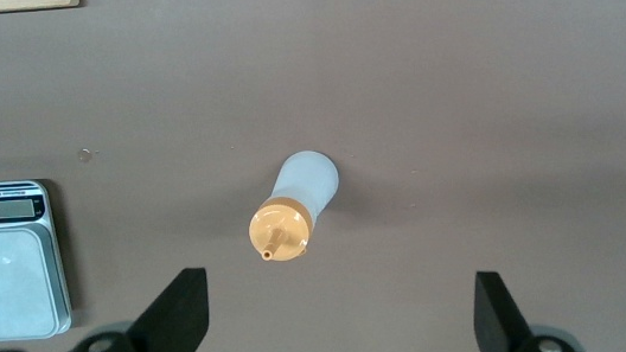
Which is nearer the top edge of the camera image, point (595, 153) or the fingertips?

Point (595, 153) is nearer the top of the camera image than the fingertips.

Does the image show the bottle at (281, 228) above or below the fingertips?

In the image, the bottle at (281, 228) is above the fingertips.

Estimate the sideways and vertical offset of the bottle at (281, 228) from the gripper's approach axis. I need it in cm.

You'd move 6.8 cm to the left and 6.5 cm down.

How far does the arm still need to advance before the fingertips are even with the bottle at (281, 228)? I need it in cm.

22.6 cm along the approach axis.

